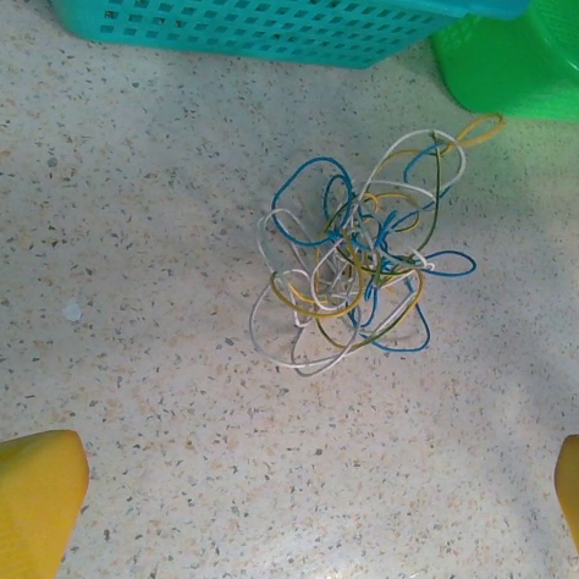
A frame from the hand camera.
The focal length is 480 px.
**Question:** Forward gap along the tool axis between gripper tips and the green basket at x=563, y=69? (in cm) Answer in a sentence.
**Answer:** That'd be 24.3 centimetres.

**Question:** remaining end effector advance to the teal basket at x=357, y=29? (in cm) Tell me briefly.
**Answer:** Roughly 22.6 centimetres ahead of the tips.

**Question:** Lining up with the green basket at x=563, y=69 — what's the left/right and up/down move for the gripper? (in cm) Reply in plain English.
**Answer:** 14.4 centimetres right and 6.0 centimetres up to line up with the green basket at x=563, y=69.

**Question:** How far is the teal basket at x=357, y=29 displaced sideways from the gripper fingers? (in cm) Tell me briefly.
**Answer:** Just about 1.9 centimetres right.

